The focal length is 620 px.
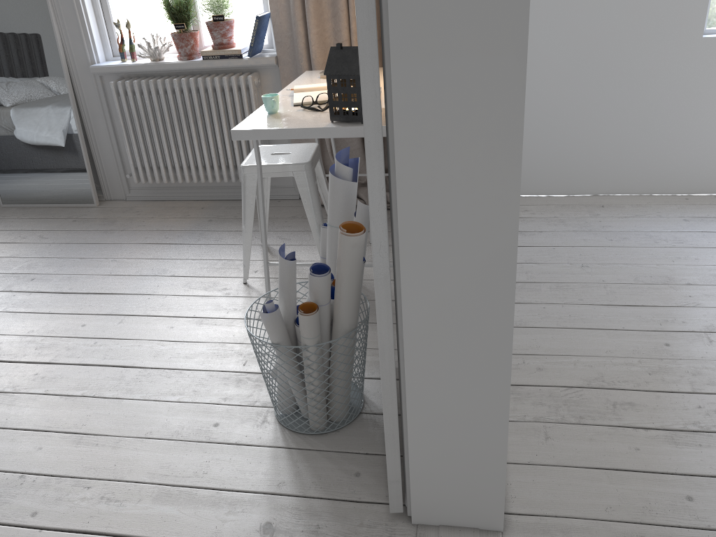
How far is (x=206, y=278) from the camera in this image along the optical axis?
285cm

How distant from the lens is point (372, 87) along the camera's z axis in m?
1.09

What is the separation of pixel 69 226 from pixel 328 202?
7.77ft

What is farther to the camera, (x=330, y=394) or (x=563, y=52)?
(x=563, y=52)

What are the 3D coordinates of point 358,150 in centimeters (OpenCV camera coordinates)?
(0, -62, 334)

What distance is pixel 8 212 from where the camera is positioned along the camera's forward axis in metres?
3.83

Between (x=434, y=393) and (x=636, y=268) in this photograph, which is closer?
(x=434, y=393)

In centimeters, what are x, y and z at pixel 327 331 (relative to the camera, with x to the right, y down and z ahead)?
(-9, 18, 174)

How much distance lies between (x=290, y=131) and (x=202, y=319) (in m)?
0.90

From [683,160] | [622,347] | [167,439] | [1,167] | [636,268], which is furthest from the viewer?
[1,167]

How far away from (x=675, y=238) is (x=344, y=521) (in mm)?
2124

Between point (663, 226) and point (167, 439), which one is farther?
point (663, 226)

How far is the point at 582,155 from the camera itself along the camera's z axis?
3.32m

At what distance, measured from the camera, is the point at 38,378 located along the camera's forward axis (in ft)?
7.35

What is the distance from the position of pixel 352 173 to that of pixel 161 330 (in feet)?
3.82

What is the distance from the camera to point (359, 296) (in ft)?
5.54

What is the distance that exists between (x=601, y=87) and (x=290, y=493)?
2552 millimetres

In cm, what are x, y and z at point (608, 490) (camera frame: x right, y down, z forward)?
(65, 58, 161)

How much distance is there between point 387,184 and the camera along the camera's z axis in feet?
11.2

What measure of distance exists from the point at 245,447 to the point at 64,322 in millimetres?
1189

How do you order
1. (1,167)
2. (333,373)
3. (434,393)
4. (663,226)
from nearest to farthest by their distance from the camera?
1. (434,393)
2. (333,373)
3. (663,226)
4. (1,167)

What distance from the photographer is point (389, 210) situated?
3.42m

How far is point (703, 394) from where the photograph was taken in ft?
6.28
